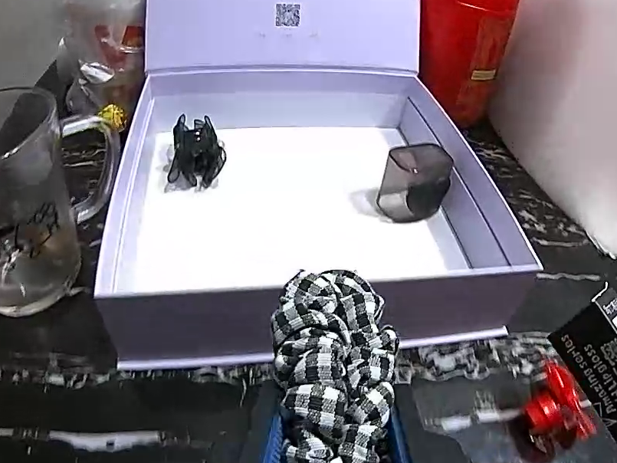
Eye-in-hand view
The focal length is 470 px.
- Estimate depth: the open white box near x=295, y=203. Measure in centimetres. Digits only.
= 32.5
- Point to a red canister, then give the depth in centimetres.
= x=468, y=40, 35.5cm
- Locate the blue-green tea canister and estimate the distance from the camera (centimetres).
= No blue-green tea canister in this image.
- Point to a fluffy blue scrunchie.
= No fluffy blue scrunchie in this image.
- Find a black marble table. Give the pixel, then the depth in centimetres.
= x=27, y=431, 19.4cm
